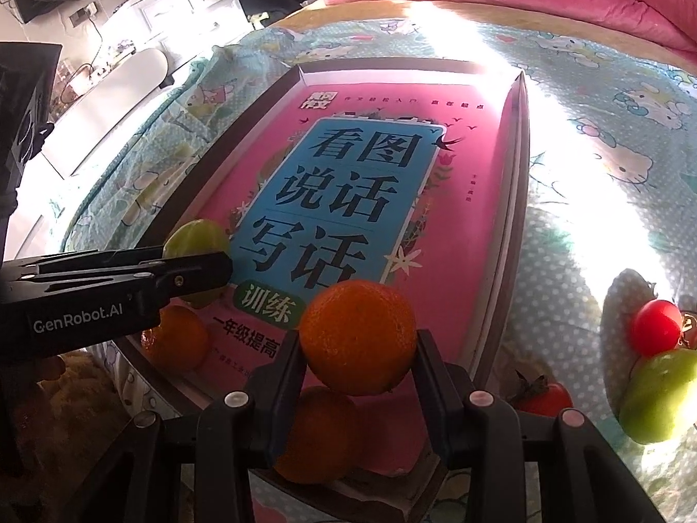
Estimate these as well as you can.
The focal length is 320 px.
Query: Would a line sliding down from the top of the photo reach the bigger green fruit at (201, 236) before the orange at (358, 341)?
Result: yes
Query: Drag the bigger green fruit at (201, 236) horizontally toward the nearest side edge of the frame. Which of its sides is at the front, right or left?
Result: left
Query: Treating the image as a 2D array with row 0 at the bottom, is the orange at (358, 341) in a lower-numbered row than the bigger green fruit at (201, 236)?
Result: yes
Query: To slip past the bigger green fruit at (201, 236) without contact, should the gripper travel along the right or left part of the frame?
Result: right
